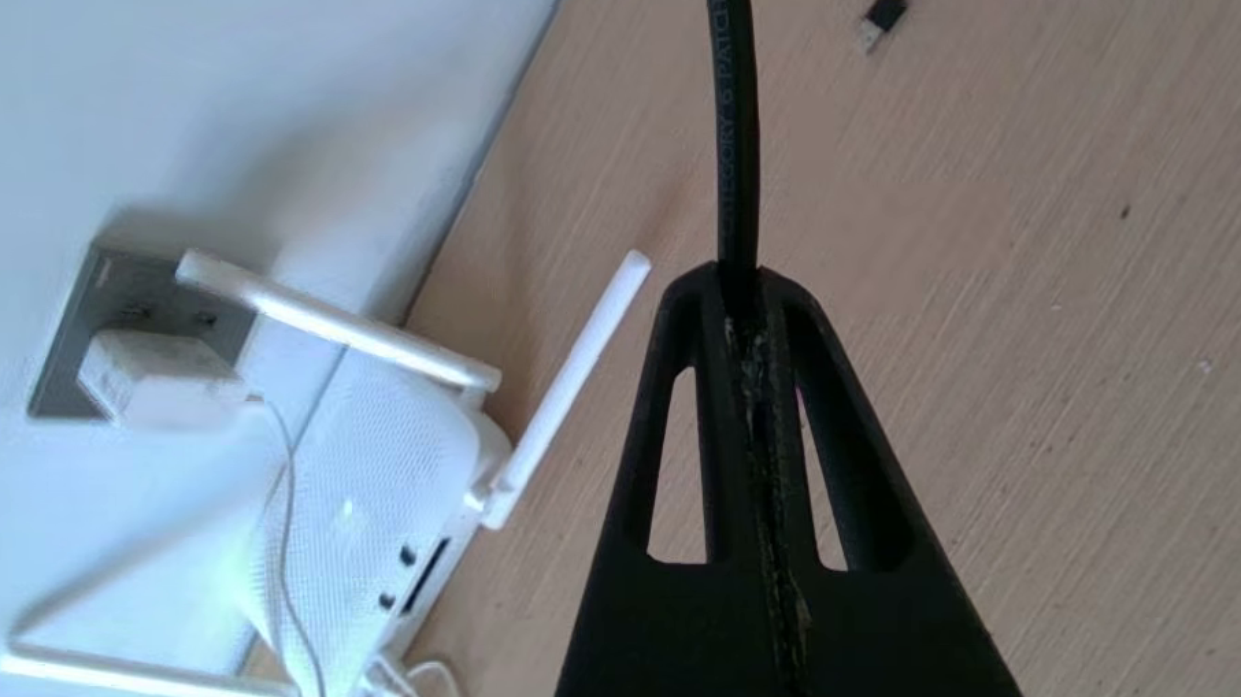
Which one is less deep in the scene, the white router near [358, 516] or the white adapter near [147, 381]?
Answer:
the white adapter
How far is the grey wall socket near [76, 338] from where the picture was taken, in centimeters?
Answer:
39.1 centimeters
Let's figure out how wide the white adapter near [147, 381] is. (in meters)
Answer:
0.046 meters
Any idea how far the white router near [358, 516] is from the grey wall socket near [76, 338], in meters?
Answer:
0.164 meters
